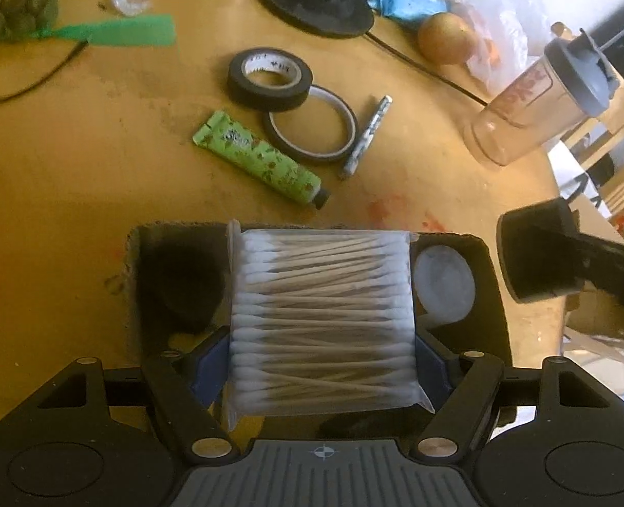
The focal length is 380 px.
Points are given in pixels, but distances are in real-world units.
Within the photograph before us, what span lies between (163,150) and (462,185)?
30.1 centimetres

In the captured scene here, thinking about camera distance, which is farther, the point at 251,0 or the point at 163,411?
the point at 251,0

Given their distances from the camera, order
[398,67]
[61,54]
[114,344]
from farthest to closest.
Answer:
[398,67] > [61,54] > [114,344]

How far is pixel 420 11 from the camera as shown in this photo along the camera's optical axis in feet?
1.438

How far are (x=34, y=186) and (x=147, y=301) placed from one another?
0.446 feet

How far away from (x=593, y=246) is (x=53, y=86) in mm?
381

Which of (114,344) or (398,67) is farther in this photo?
(398,67)

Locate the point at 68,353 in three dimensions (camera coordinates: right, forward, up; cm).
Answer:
(-15.1, 19.6, -6.2)

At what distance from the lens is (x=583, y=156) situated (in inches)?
29.56

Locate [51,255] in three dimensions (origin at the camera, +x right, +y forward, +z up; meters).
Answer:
(-0.171, 0.209, -0.002)

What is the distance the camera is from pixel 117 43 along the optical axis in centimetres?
27.4

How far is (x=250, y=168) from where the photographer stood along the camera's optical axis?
0.903 feet

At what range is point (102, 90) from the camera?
0.843 ft

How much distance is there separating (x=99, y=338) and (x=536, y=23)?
695 millimetres

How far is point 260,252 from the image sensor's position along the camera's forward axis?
15.0cm

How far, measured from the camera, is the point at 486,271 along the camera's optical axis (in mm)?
256

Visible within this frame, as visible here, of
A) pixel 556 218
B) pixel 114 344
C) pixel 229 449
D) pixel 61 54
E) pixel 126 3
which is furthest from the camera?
pixel 126 3

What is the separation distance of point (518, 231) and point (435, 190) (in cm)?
19.0

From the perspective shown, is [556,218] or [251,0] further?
[251,0]

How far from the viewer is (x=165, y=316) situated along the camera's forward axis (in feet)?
0.612

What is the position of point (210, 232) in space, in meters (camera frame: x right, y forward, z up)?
(-0.050, 0.187, 0.010)

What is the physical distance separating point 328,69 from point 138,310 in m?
0.309

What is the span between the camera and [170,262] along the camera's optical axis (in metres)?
0.190
